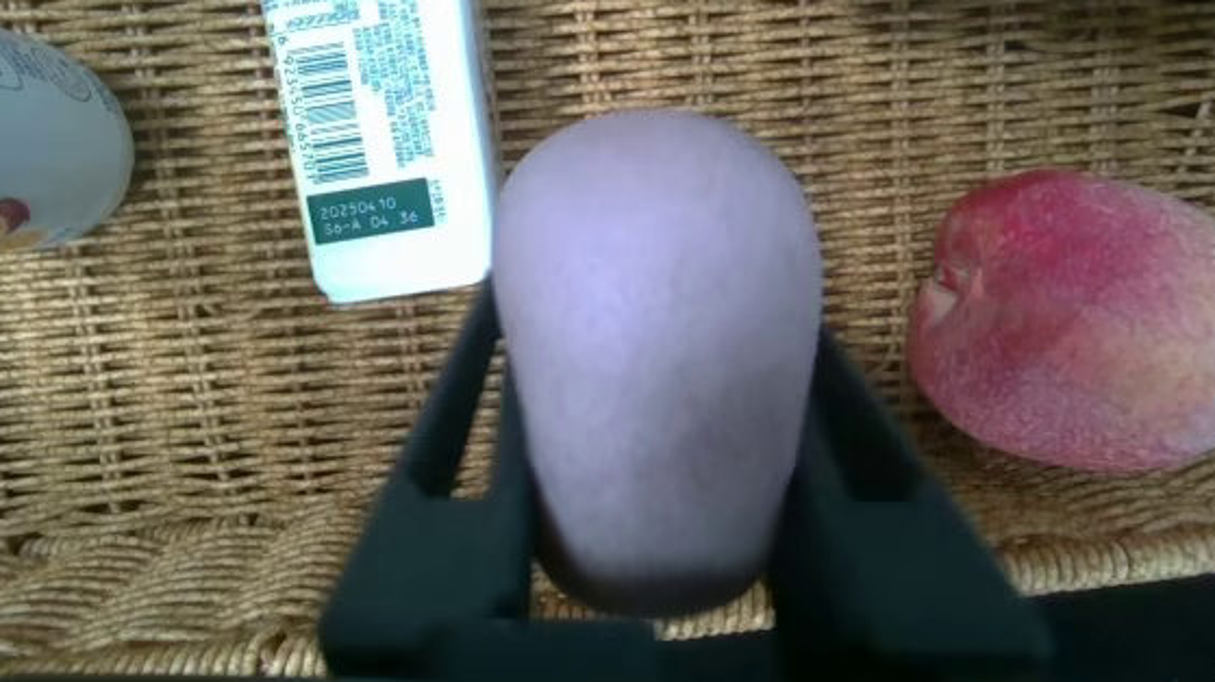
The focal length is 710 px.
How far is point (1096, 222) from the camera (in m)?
0.145
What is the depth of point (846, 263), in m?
0.201
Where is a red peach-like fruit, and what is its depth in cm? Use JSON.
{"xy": [1092, 324], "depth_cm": 14.0}
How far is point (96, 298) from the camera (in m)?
0.189
